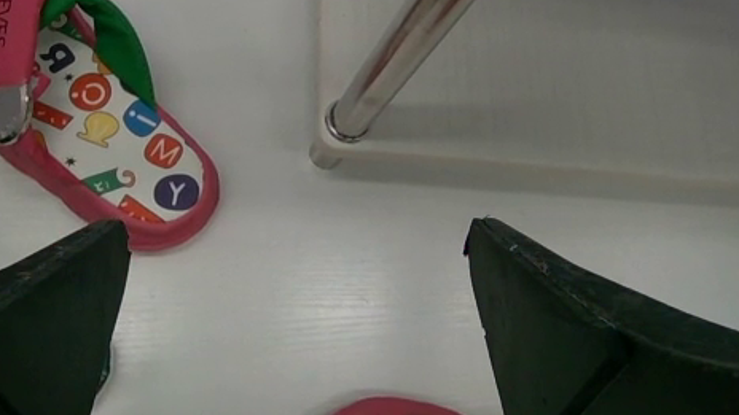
<question>Would the flip-flop near (50, 83) survive a crop that discards the left half of the image?</question>
<answer>No.</answer>
<question>Is the flip-flop near (50, 83) in the direction the gripper goes when it moves right in the camera image?</question>
<answer>No.</answer>
